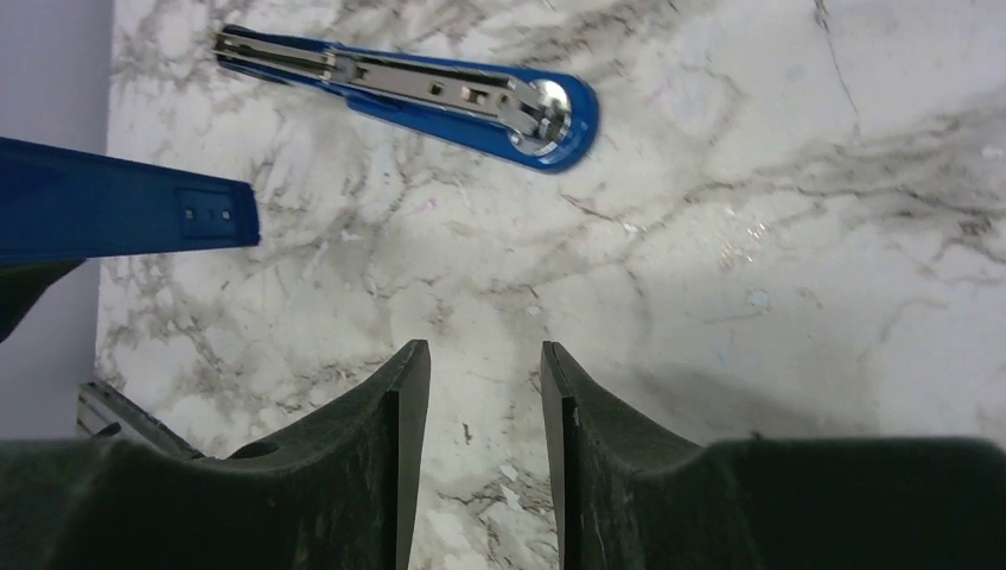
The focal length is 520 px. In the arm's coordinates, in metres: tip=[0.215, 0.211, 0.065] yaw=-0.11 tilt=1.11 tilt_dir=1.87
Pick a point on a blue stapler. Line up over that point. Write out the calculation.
Blue stapler: at (519, 113)
Spot straight below the gripper: (584, 348)
Offset right in the picture: about -0.006 m
Offset up in the picture: about 0.082 m
Picture right, in the arm's axes = (cos(yaw), sin(yaw)) = (cos(-0.11), sin(-0.11)) = (0.994, -0.110)
Picture up, in the arm's axes = (-sin(yaw), cos(yaw)) = (0.110, 0.994)
Move = offset right * picture right + offset up * picture up = -0.006 * (0.994, -0.110) + 0.082 * (0.110, 0.994) = (0.003, 0.082) m
Goal = tip + move = (0.215, 0.211) + (0.003, 0.082) = (0.218, 0.293) m
Length of the move = sqrt(0.003^2 + 0.082^2) = 0.082 m
Lined up before moving (within 0.02 m)? 0.082 >= 0.02, so no
